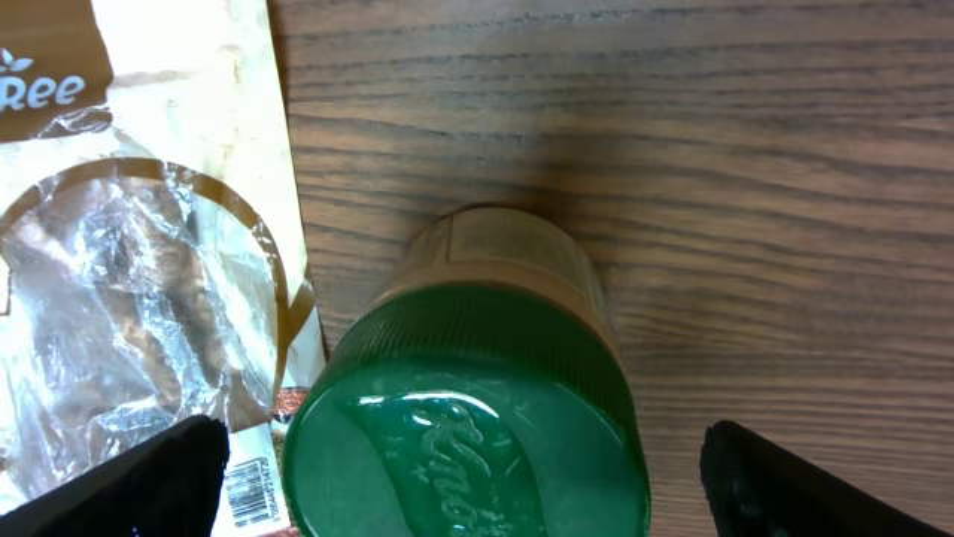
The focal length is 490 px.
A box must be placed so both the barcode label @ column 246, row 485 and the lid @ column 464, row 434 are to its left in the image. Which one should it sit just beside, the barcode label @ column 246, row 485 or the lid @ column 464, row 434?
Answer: The lid.
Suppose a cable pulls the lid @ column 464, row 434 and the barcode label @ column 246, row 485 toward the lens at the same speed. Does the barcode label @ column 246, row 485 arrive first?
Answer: No.
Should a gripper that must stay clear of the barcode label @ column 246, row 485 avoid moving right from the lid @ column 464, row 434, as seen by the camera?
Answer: No.
